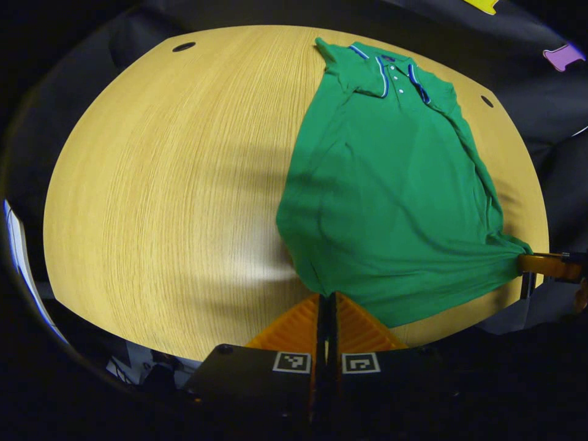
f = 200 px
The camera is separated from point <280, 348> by 7.6 cm.
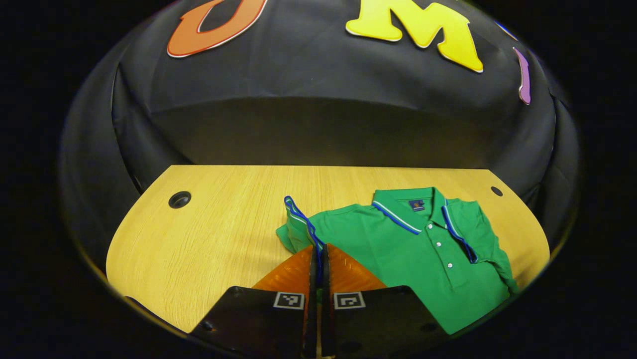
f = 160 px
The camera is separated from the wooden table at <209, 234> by 18.8 cm.
